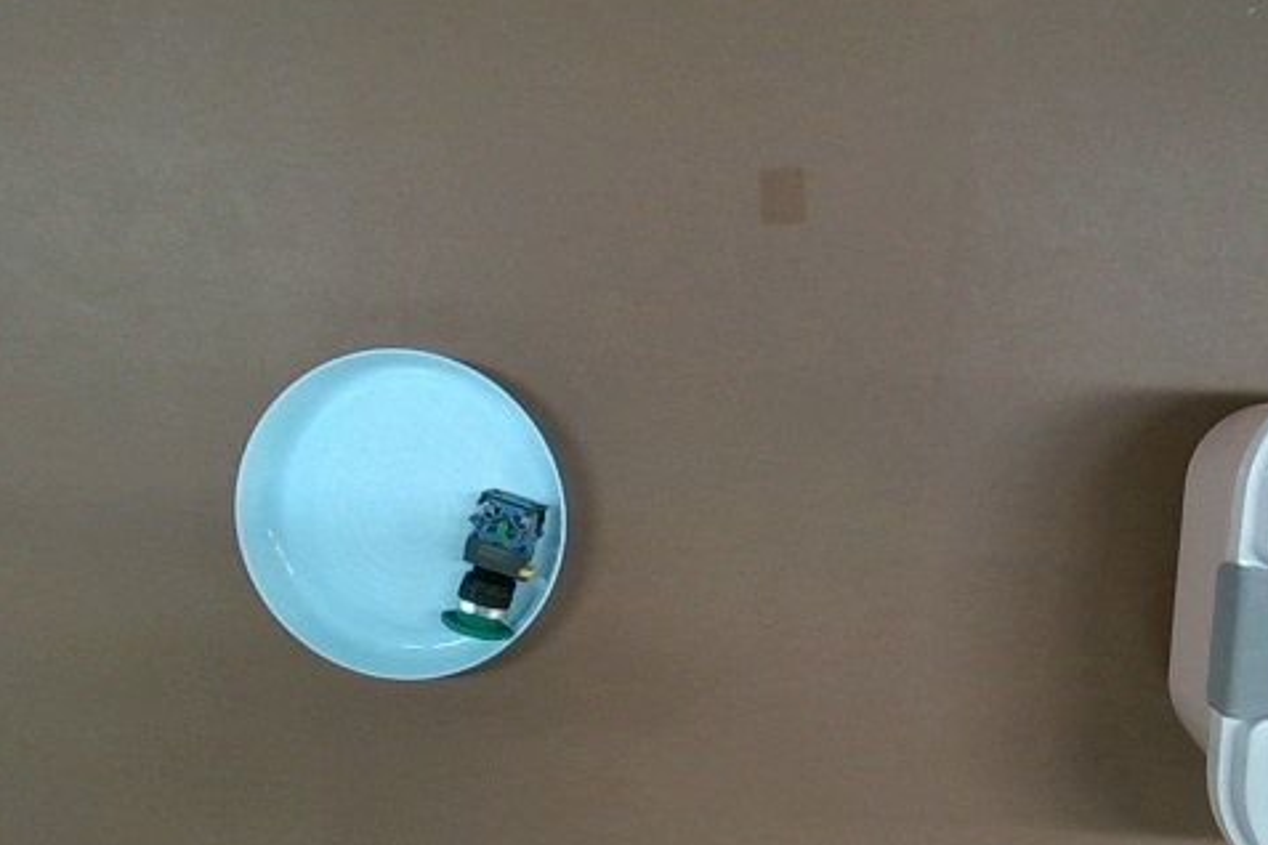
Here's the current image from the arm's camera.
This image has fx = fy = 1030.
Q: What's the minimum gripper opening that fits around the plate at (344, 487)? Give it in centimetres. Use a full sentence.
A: The true width of the plate at (344, 487) is 18.4 centimetres.
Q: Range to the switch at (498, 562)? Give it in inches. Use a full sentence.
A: The depth of the switch at (498, 562) is 21.9 inches.
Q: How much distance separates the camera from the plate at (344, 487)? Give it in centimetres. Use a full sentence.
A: The plate at (344, 487) lies at roughly 58.4 centimetres from the camera.
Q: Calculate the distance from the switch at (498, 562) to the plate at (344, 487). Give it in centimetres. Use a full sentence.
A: As the crow flies, the switch at (498, 562) to the plate at (344, 487) is 10.7 centimetres.
